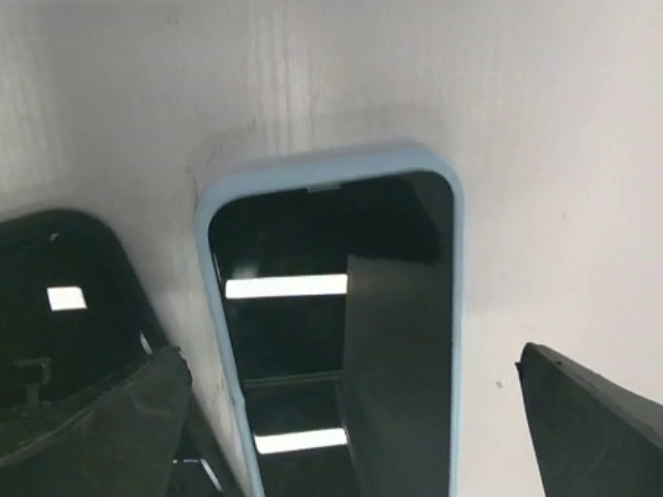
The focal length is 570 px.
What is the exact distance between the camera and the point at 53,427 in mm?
91

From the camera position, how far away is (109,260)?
151 mm

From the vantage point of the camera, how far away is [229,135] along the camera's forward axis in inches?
6.14

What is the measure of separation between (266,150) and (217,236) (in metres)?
0.027

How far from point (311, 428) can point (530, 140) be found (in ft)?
0.385

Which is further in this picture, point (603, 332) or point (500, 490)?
point (500, 490)

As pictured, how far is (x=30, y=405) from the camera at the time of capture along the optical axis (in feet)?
0.536

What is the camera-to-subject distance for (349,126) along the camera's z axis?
16.2 centimetres

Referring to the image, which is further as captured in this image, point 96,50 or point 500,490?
point 500,490

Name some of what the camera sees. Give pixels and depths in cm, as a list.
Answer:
- pale blue case [329,356]: 18.0 cm
- black case [6,298]: 14.9 cm

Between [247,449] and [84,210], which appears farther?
[247,449]

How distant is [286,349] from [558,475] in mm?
87

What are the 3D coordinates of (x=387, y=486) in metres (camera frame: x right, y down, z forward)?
(0.021, 0.090, 0.211)

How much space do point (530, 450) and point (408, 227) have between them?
0.133m

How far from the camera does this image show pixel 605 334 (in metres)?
0.220

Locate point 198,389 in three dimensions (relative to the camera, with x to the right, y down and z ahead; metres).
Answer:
(-0.043, 0.045, 0.183)

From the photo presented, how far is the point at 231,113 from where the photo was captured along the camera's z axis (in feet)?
0.505

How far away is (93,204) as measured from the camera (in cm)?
15.5
